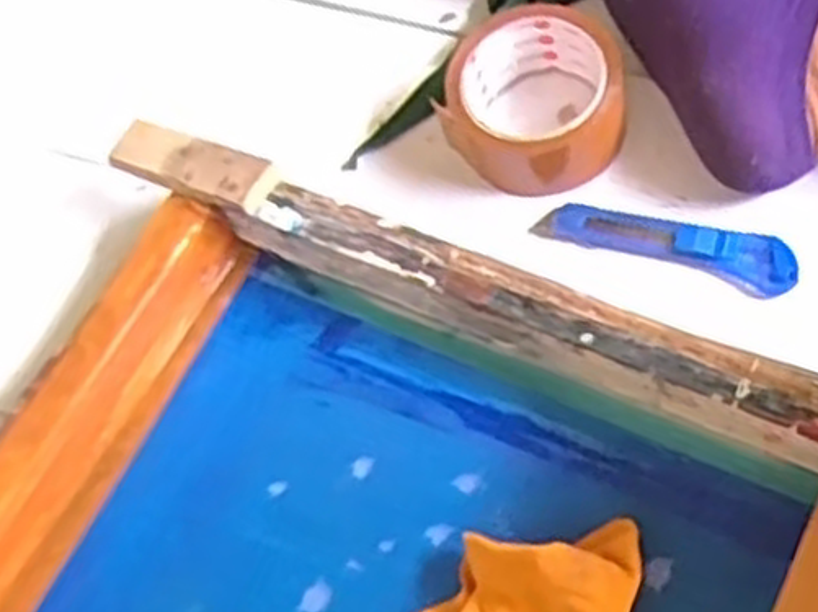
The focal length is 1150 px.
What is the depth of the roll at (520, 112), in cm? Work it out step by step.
Edge pixels: (534, 4), (534, 197)
Real size across the view ≈ 10.9 cm
Apparent size = 197 − 4 = 193 px
Depth = focal length × real size ÷ apparent size = 1150 × 10.9 ÷ 193 = 64.9 cm
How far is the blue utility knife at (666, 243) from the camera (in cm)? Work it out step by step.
Edge pixels: (552, 210), (798, 281)
Real size across the view ≈ 14.0 cm
Apparent size = √((798 − 552)² + (281 − 210)²) = 256 px
Depth = focal length × real size ÷ apparent size = 1150 × 14.0 ÷ 256 = 62.9 cm
